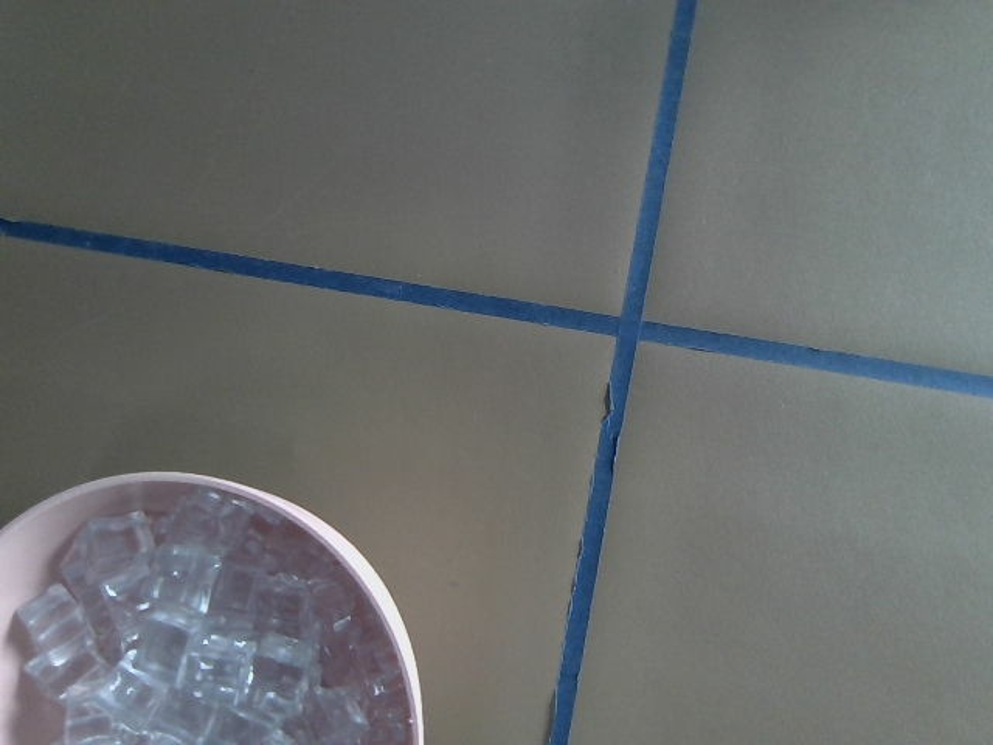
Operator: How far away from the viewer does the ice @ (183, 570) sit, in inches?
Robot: The depth is 12.1 inches.
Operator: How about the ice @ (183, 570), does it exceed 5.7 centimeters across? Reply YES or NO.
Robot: NO
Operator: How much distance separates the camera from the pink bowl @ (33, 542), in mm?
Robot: Estimated at 294 millimeters.
